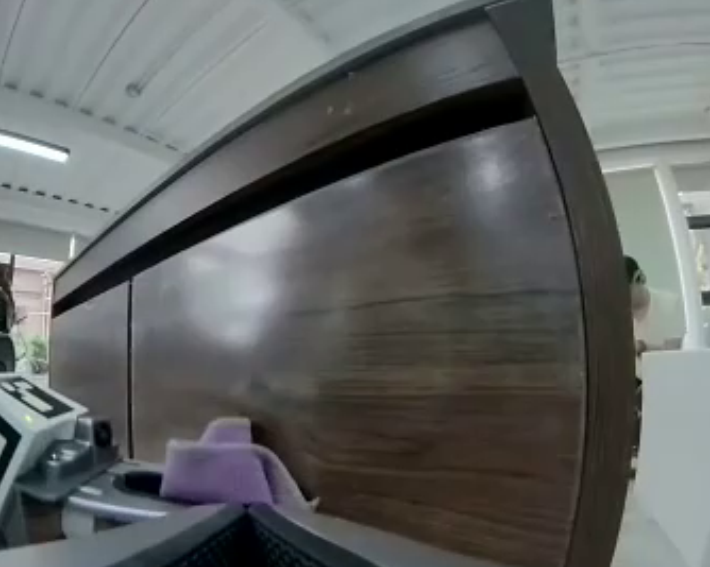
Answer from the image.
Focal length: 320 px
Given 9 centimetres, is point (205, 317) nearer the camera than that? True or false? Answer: false
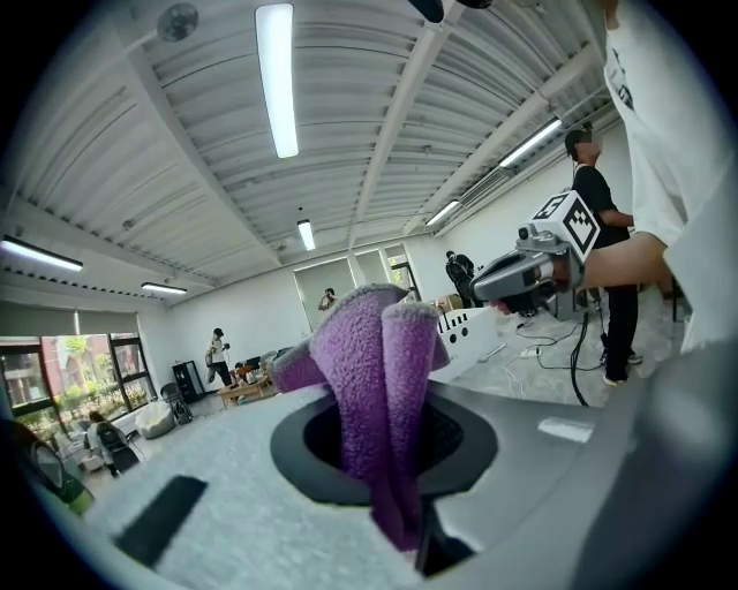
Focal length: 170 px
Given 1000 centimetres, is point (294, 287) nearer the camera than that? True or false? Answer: true
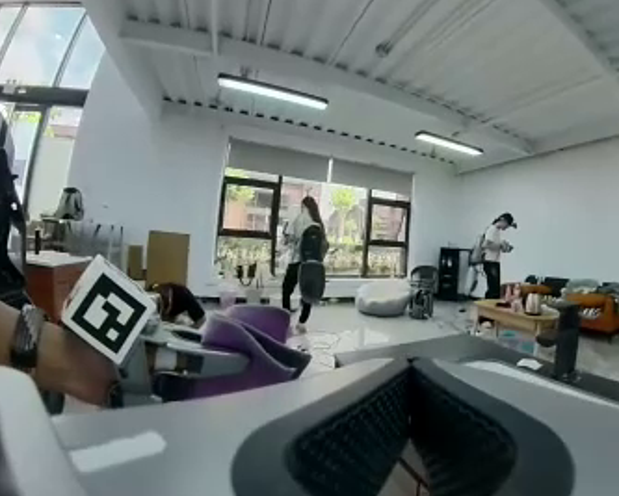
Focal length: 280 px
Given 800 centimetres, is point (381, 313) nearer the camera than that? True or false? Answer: true
